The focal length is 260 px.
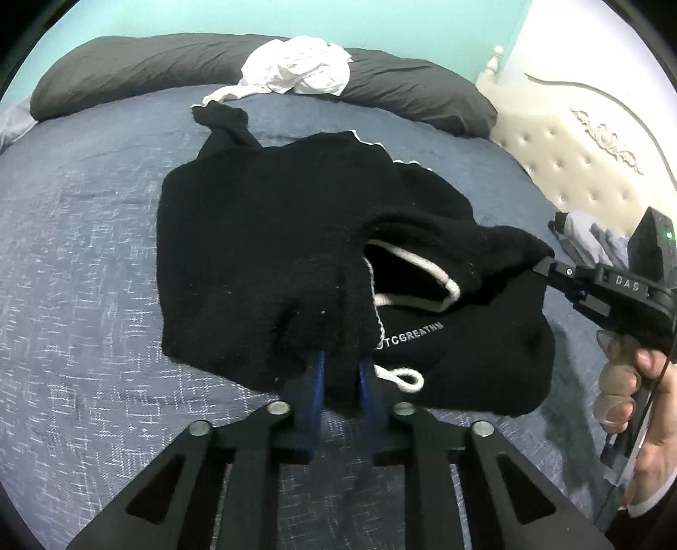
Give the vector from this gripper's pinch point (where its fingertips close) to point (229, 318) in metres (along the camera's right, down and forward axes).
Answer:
(-0.059, -0.018, 0.001)

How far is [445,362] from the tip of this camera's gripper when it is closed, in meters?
0.070

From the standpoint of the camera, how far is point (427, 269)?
14.1 centimetres

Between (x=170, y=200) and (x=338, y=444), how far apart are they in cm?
22.0

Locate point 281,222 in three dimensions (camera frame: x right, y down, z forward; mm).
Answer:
(-47, -54, 207)

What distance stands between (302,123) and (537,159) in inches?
37.44

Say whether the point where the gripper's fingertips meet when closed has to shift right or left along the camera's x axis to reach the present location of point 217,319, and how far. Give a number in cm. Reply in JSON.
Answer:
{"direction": "left", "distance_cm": 6.7}

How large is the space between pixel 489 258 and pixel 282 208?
0.173 meters

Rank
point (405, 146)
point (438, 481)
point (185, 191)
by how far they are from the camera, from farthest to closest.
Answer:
point (405, 146), point (185, 191), point (438, 481)

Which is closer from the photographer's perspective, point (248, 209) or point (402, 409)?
point (402, 409)

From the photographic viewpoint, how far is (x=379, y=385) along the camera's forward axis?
87 mm

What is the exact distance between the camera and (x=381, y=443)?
0.206 feet

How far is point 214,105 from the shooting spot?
369 mm

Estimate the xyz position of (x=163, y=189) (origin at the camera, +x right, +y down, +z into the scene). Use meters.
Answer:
(-0.156, -0.088, 0.181)

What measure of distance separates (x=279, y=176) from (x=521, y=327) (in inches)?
10.38

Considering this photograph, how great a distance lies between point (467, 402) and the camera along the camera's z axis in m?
0.153

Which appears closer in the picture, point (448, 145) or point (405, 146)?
point (405, 146)

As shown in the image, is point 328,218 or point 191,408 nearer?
point 191,408

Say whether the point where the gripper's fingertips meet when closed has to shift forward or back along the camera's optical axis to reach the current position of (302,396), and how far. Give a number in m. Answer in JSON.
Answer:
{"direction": "back", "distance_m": 0.048}

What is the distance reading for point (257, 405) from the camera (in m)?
0.132

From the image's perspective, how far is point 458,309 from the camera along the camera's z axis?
0.540 ft

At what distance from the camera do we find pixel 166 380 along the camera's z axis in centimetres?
11.9

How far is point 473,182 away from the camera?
0.510m

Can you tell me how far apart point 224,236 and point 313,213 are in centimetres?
8.5

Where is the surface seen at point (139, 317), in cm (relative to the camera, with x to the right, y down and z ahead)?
(-12.9, 2.0, 13.2)

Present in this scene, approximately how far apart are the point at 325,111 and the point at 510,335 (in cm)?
64.7

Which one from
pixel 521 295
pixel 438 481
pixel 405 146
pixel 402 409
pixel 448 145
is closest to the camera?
pixel 438 481
